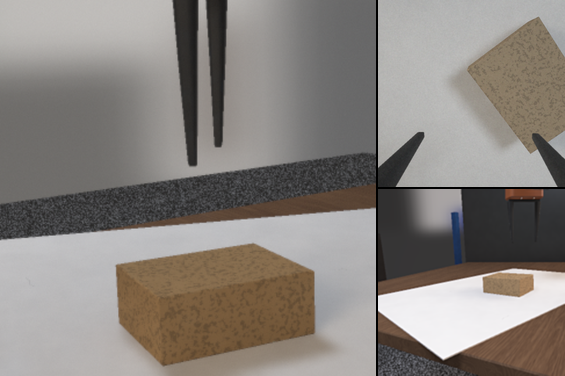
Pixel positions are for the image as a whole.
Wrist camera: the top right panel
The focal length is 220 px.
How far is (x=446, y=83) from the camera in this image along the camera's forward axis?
0.841 feet

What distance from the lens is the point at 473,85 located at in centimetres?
25.6

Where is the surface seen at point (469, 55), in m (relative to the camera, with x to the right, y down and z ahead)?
(-0.002, -0.043, 0.249)

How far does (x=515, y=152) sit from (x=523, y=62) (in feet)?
0.412

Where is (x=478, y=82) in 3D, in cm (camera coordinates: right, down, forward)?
(0.7, -1.1, 21.0)

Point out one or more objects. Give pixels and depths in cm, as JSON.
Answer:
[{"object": "box", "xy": [532, 85], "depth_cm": 20.9}]

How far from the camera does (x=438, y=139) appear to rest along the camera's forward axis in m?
0.271

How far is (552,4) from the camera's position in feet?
0.769

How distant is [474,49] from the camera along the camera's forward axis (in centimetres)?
24.7

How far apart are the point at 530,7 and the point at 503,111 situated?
0.120 m

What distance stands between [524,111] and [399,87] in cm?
14.6

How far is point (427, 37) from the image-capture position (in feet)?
0.806

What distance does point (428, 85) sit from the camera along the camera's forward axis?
257 millimetres

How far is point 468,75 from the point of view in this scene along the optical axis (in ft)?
0.832
